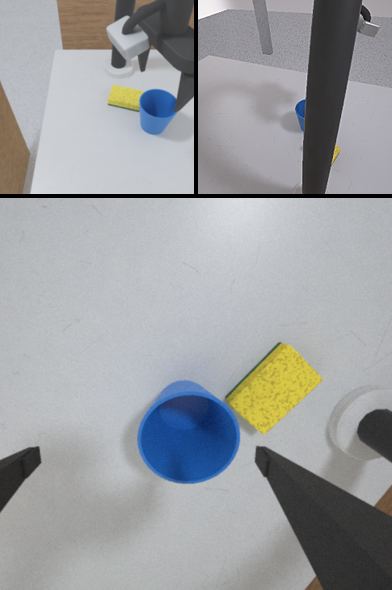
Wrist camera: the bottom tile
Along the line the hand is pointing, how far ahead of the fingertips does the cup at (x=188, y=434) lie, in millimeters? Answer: The cup at (x=188, y=434): 164 mm.
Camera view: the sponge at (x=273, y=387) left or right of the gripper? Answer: Should be right.
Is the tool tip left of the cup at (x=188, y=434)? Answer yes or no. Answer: yes
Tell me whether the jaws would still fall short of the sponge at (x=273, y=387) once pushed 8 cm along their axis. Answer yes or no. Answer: yes
